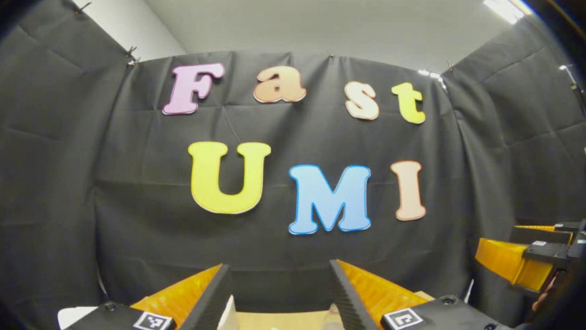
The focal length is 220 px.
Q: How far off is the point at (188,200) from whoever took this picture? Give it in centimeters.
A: ~81 centimeters
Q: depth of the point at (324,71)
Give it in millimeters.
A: ~1017 millimeters
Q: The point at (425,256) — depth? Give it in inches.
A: ~33 inches
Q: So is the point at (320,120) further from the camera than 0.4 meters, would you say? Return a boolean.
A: true
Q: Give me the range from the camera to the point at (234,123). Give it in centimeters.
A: ~92 centimeters
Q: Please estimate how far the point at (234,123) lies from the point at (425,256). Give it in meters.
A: ~1.18 meters
